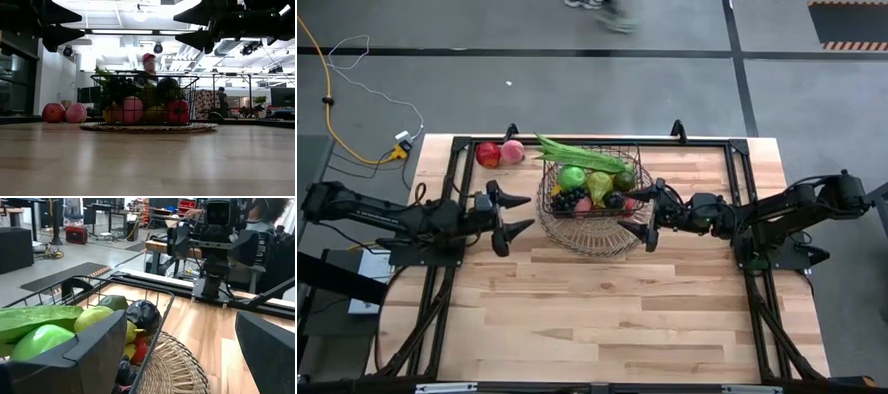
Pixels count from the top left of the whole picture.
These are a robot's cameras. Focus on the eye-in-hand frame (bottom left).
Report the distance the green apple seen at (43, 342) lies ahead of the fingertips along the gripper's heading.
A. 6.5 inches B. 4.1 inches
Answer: B
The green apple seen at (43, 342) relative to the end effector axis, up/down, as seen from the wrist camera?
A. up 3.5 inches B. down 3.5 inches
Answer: B
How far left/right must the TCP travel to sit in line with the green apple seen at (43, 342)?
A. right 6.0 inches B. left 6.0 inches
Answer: B
